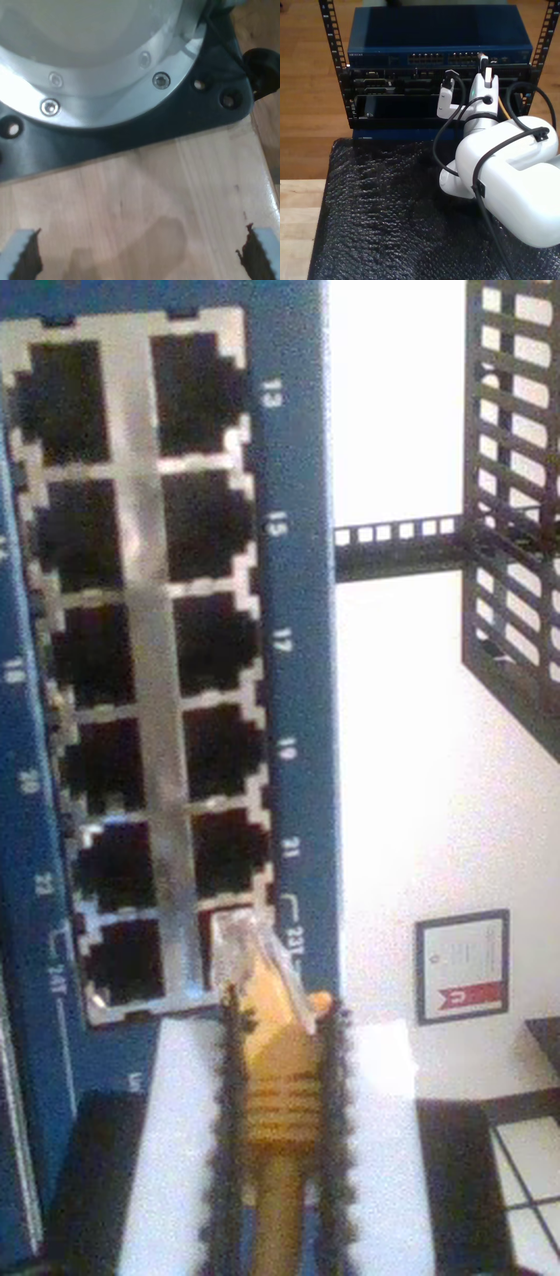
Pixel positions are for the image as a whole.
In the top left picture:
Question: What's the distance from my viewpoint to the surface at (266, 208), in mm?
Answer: Estimated at 181 mm.

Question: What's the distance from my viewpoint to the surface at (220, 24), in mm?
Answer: Estimated at 156 mm.

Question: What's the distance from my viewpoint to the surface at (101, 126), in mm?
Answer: Estimated at 162 mm.

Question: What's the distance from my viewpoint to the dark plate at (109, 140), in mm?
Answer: Estimated at 163 mm.

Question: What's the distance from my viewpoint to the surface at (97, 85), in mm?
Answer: Estimated at 121 mm.

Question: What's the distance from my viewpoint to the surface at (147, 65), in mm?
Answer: Estimated at 119 mm.

